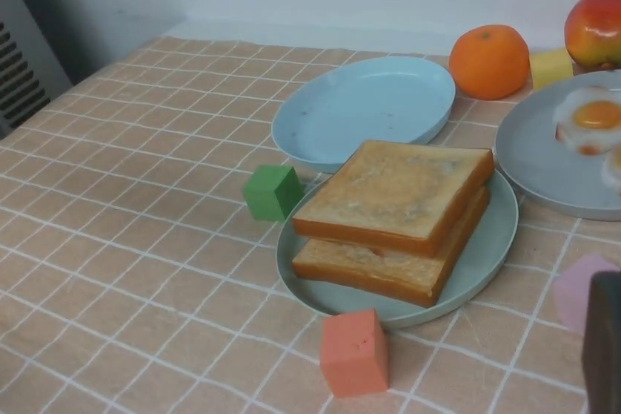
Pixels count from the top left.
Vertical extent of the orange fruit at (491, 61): 5.7 centimetres.
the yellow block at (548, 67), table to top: 3.6 centimetres.
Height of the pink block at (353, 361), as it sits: 3.5 centimetres.
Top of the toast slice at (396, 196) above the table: 5.3 centimetres.
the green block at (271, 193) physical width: 5.3 centimetres.
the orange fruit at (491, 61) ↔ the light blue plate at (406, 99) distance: 10.3 centimetres.
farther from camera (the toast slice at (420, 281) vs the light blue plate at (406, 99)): The light blue plate.
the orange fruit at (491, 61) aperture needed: 7.6 centimetres.
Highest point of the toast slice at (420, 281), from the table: 1.9 centimetres.
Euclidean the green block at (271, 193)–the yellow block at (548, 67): 27.1 centimetres.
